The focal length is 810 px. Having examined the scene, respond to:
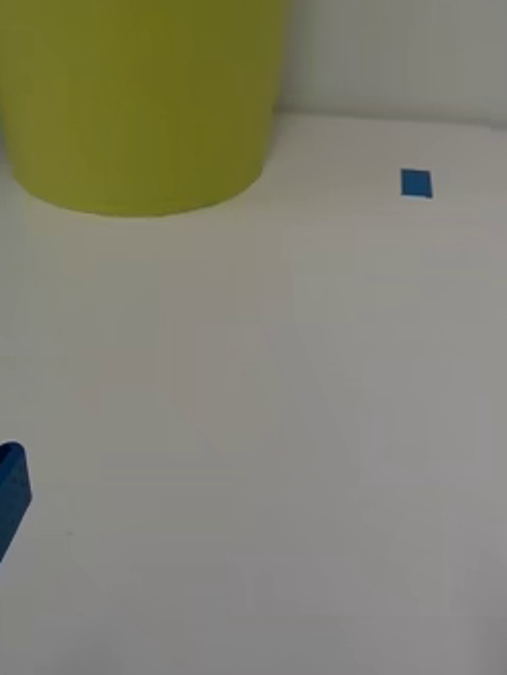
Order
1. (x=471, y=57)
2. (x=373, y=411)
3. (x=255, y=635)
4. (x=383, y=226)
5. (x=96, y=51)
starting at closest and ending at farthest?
(x=255, y=635)
(x=373, y=411)
(x=96, y=51)
(x=383, y=226)
(x=471, y=57)

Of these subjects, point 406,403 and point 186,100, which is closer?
point 406,403

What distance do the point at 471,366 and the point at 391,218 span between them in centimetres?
13.7

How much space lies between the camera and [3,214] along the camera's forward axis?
17.68 inches

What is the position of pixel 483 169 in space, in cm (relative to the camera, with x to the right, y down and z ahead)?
(15.5, -11.3, 52.2)

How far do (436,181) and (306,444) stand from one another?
255 millimetres

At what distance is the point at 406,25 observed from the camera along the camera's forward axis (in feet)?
1.780

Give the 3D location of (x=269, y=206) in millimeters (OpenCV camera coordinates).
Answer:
(10, -78, 467)

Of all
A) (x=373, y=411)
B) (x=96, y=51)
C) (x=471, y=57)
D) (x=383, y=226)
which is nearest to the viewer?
(x=373, y=411)

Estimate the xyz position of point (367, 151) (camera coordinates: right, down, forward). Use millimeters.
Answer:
(78, -128, 537)

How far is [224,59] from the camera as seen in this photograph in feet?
1.340

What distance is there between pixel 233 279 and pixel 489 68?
0.293 m

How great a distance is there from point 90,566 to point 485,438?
6.04 inches

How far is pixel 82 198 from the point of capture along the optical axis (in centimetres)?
44.6

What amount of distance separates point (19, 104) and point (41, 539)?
9.82 inches

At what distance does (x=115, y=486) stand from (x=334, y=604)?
0.286 feet

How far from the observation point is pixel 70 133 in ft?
1.377

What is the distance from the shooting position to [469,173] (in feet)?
1.690

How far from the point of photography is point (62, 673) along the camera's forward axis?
23.8 centimetres

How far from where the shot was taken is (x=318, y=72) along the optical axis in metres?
0.570

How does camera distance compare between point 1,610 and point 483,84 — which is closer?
point 1,610

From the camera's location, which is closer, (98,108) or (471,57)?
(98,108)

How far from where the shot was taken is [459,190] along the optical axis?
0.494m
